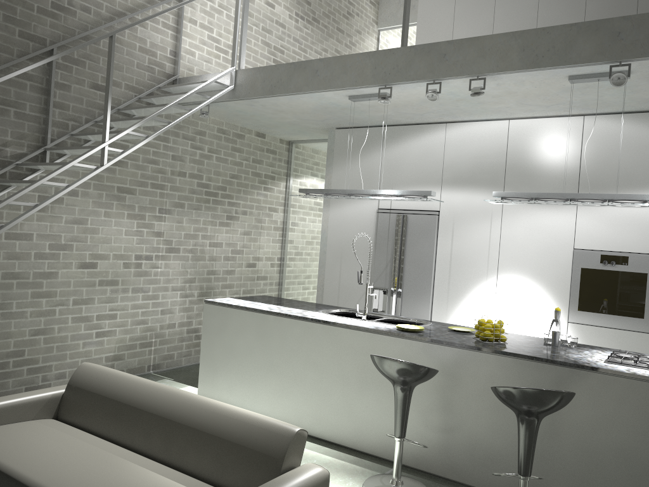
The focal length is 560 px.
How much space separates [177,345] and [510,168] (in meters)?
4.18

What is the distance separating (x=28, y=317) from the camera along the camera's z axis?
5.08m

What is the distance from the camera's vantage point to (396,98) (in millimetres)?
5266

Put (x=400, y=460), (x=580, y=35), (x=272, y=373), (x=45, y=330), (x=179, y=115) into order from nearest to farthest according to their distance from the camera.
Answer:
1. (x=400, y=460)
2. (x=580, y=35)
3. (x=272, y=373)
4. (x=45, y=330)
5. (x=179, y=115)

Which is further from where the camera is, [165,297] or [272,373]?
[165,297]

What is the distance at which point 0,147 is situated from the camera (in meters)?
4.78

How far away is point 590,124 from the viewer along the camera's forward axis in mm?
5282

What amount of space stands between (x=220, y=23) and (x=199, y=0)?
1.24 feet

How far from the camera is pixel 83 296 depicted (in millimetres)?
5518

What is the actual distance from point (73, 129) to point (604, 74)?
180 inches

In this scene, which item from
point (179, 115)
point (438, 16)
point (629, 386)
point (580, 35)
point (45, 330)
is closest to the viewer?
point (629, 386)

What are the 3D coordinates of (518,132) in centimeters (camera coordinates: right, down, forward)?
(195, -111, 565)

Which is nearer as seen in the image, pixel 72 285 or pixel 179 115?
pixel 72 285

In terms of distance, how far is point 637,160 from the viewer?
505 cm

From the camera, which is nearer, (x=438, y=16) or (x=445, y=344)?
(x=445, y=344)

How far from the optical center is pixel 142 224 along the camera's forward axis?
604 cm

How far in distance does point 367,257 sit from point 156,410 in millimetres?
3768

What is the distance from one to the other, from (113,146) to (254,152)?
2157mm

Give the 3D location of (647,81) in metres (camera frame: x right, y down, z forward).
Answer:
(2.42, -1.22, 4.22)

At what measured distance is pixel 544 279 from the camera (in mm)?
5464

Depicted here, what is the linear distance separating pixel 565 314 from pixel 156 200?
14.4 feet

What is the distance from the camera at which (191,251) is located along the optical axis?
6.65 meters

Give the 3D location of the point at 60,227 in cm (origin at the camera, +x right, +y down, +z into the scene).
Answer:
(-248, -15, 527)
